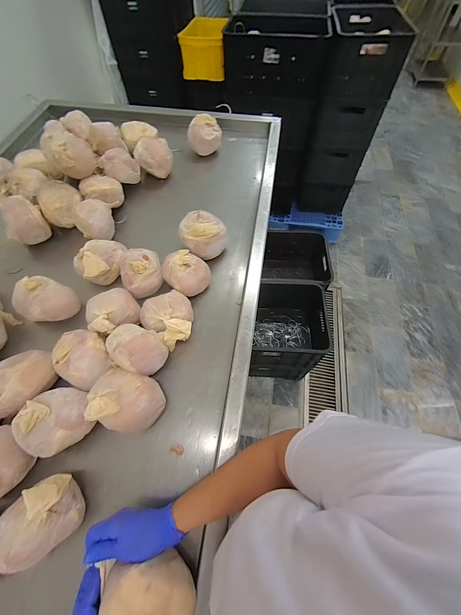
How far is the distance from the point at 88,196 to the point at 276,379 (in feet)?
4.142

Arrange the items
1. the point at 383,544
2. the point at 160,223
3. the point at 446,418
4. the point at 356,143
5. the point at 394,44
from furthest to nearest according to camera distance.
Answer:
the point at 356,143 > the point at 446,418 > the point at 394,44 > the point at 160,223 > the point at 383,544

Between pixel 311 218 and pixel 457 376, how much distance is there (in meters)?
1.382

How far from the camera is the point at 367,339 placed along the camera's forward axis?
1.566 m

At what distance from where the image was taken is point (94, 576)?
14.57 inches

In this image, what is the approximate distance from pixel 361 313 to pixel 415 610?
5.648 ft

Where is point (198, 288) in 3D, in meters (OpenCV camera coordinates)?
(-0.083, -0.049, 0.641)

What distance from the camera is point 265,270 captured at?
1580mm

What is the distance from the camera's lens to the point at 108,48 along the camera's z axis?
1.907 metres

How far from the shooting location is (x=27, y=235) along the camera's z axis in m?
0.699

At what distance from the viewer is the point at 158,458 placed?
19.66 inches

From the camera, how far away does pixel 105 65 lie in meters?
1.979

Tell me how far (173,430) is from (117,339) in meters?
0.225

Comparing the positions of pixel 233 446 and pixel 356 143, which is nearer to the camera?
pixel 233 446

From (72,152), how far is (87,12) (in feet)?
6.776

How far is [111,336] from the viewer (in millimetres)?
526

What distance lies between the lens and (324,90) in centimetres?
133.2

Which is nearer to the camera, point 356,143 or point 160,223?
point 160,223

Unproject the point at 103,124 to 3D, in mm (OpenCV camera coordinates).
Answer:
(-428, -617, 833)

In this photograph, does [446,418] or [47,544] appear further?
[446,418]

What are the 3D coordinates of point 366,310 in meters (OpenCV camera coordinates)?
(0.914, 0.022, 1.663)

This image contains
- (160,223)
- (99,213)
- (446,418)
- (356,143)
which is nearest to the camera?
(99,213)

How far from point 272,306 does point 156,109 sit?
3.499 ft
